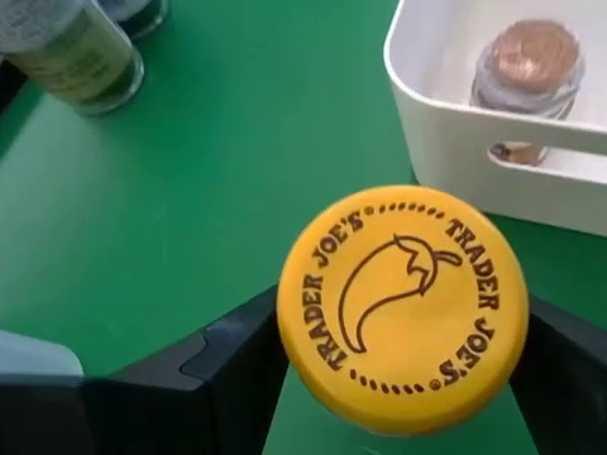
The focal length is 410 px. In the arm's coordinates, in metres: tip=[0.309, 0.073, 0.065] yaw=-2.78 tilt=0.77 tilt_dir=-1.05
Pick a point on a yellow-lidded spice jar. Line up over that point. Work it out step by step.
Yellow-lidded spice jar: pixel (402, 307)
Going straight down, the gripper lands at: (390, 303)
Offset right in the image ≈ 0.004 m
Offset up in the image ≈ -0.009 m
Image right, in the arm's axes = (cos(yaw), sin(yaw)) = (cos(-2.78), sin(-2.78)) = (-0.935, -0.354)
Image up, in the arm's axes = (-sin(yaw), cos(yaw)) = (0.354, -0.935)
Move = offset right × image right + offset up × image up = 0.004 × (-0.935, -0.354) + (-0.009) × (0.354, -0.935) = (-0.007, 0.007) m
Goal = tip + move = (0.309, 0.073) + (-0.007, 0.007) = (0.302, 0.080) m
Distance to move = √((-0.007)² + 0.007²) = 0.010 m
Lined up already (within 0.02 m)? 0.010 < 0.02, so yes
